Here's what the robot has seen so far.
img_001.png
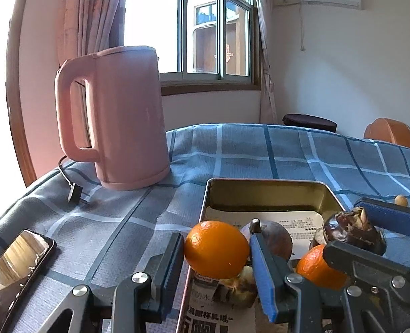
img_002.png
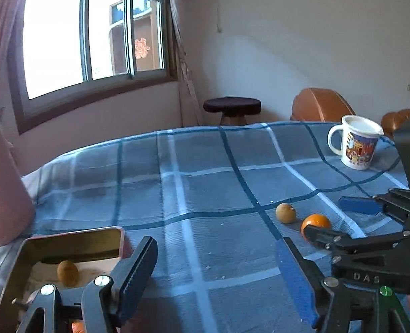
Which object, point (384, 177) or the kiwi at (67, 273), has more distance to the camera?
point (384, 177)
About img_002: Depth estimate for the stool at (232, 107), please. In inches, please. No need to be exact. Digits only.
80
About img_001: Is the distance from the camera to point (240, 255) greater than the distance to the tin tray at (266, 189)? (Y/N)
N.
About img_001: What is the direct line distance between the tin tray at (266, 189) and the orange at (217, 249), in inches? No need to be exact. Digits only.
6
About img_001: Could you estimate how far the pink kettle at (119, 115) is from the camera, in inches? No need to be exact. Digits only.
11
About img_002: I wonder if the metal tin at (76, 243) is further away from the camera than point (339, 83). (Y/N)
N.
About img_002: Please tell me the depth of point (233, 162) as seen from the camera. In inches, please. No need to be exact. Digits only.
15
